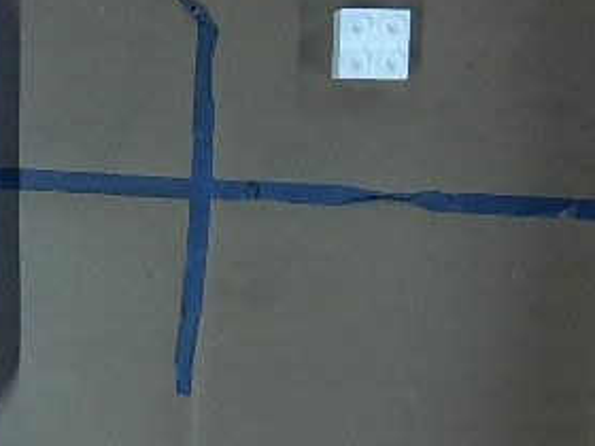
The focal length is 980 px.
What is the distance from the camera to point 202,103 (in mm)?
465

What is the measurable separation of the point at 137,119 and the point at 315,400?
164 mm

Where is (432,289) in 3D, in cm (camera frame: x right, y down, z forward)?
(6.5, 3.3, 49.3)

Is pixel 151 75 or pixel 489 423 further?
pixel 489 423

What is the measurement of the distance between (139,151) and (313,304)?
0.372 feet

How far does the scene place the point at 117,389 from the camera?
1.571ft

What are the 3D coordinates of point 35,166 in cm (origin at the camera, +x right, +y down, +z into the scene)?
(-12.5, -2.7, 45.8)

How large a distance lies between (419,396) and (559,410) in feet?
0.233

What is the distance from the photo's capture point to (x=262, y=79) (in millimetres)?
467

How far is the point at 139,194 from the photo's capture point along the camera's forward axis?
467 millimetres

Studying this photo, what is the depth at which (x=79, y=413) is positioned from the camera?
47.8cm

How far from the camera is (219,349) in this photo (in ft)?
1.585

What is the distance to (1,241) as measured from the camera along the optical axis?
18.14 inches

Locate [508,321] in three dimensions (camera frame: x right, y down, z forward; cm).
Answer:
(10.3, 4.8, 50.1)

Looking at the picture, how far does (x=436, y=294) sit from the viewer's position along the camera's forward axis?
1.620 feet

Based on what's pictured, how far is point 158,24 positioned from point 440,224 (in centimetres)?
16.7

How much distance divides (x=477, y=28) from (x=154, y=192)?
0.173m

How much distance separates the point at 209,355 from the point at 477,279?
0.136 meters

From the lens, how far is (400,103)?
1.568 ft

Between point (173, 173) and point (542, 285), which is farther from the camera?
point (542, 285)
